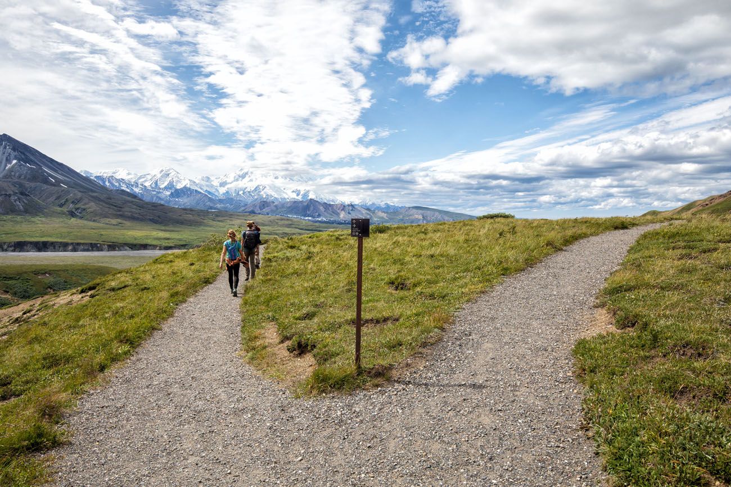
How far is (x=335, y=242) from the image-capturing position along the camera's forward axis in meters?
36.7

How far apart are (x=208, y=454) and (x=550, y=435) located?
7208 millimetres

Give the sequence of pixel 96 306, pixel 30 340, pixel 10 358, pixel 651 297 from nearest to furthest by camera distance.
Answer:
1. pixel 651 297
2. pixel 10 358
3. pixel 30 340
4. pixel 96 306

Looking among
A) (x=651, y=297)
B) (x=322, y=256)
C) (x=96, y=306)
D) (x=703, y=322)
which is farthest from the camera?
(x=322, y=256)

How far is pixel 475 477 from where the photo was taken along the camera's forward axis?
6.71 meters

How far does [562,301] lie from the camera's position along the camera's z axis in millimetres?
14625

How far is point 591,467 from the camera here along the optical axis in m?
6.56

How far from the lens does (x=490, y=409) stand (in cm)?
863

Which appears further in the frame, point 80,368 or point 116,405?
point 80,368

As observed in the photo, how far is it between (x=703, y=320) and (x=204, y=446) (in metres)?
13.2

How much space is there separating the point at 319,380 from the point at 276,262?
19992 millimetres

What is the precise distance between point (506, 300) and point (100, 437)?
1395cm

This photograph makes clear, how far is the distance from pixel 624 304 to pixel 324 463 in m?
10.7

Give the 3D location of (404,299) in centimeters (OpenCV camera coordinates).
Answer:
(172, 246, 1672)

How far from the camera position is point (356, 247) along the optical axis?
3212 centimetres

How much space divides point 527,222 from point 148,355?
108ft

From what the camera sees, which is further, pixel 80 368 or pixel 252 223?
pixel 252 223

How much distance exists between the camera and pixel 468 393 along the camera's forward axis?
30.8ft

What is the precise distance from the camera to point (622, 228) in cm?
3188

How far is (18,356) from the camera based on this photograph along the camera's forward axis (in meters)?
15.2

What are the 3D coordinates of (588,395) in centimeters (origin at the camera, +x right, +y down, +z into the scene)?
(495, 337, 841)

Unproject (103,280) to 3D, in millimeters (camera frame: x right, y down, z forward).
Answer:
(-22440, 3127, 32406)

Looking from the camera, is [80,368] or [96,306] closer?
[80,368]
